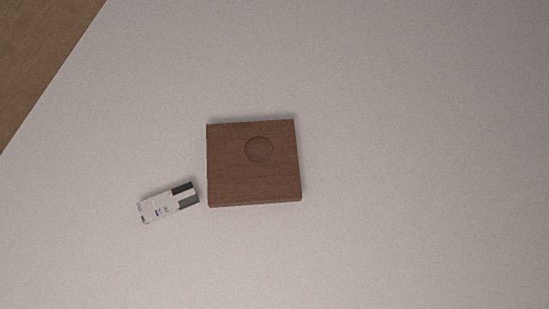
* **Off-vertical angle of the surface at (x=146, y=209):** 90 degrees
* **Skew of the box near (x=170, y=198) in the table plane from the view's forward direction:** 61 degrees
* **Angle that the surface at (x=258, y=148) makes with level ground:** 0 degrees
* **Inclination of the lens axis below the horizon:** 70 degrees
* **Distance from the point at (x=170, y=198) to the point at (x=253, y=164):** 0.11 metres
